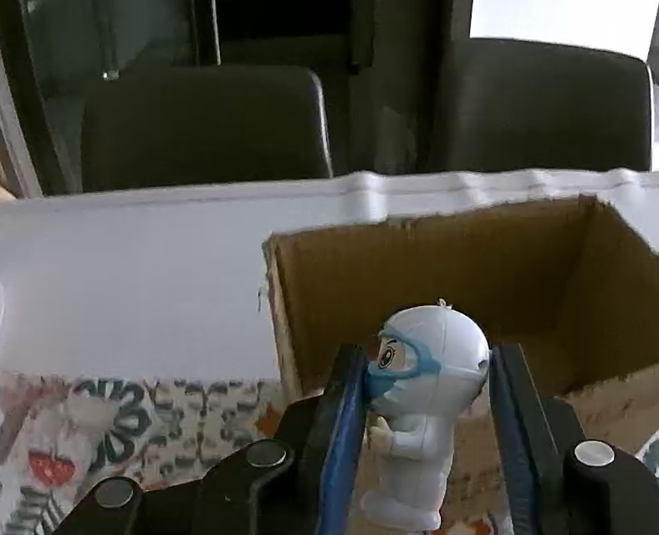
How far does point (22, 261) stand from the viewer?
1.816 feet

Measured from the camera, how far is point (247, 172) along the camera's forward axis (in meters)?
0.670

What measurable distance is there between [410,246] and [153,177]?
0.476 m

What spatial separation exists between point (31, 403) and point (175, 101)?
449 mm

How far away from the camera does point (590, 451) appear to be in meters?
0.071

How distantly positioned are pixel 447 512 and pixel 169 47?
1507 millimetres

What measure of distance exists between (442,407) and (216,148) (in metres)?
0.617

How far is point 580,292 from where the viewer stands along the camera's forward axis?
1.205 ft

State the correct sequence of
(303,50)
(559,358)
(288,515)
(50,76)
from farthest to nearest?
(303,50), (50,76), (559,358), (288,515)

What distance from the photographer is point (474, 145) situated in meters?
0.780

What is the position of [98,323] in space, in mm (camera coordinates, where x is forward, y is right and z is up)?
(475, -232, -58)

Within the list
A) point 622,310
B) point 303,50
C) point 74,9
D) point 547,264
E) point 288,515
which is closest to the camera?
point 288,515

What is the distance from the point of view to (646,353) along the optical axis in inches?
11.63

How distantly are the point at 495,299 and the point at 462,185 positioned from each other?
0.266 m

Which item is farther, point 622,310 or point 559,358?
point 559,358

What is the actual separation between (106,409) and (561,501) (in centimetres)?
37.8

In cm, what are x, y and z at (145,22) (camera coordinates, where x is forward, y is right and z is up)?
(136.8, -59.1, 71.4)

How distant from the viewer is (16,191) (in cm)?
160.7

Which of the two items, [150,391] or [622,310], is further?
[150,391]

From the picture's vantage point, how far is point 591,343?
14.35 inches

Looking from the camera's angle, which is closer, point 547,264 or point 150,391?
point 547,264

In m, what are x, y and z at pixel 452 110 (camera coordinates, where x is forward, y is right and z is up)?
(0.768, 0.190, 0.247)

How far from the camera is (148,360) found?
0.441 m
